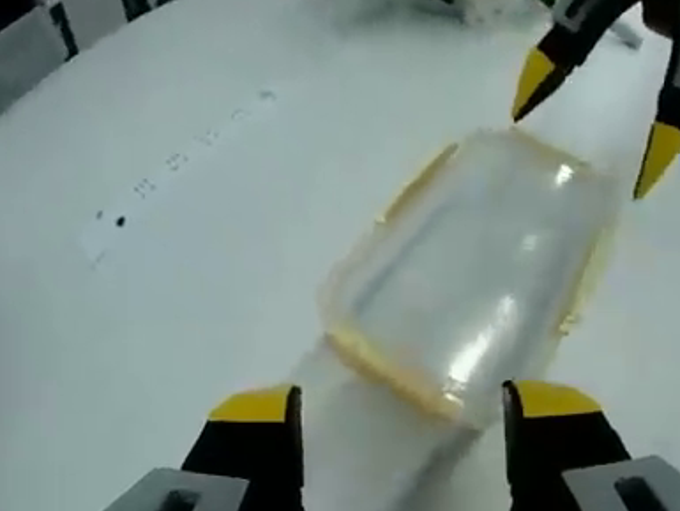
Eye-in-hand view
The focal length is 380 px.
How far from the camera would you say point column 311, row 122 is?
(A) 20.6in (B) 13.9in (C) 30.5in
B
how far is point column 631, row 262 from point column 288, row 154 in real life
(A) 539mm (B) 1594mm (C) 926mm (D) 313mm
D
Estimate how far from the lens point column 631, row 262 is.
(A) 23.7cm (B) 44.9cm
A
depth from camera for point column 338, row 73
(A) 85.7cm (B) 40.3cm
B
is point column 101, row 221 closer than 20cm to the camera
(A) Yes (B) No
B
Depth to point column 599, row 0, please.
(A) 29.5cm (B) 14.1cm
B
